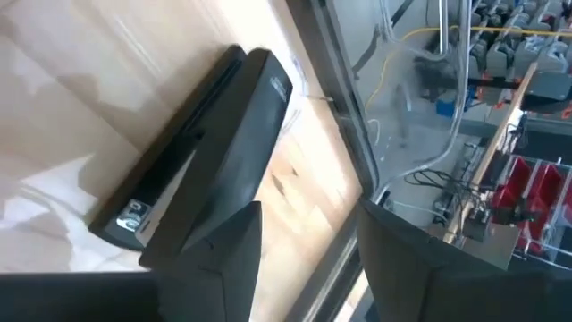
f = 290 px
whats closer to the camera pixel (169,209) or pixel (562,87)
Answer:
pixel (169,209)
Judge whether pixel (365,183) lies more than 60 centimetres away from the camera. (Y/N)
Answer:
N
In three-dimensional space, how far apart are pixel (169,209) and pixel (535,190)? Round it. Spell it out.
Answer:
four hundred eighty-four centimetres
Pick the nearer of pixel (225,172) and pixel (535,190).
Answer:
pixel (225,172)
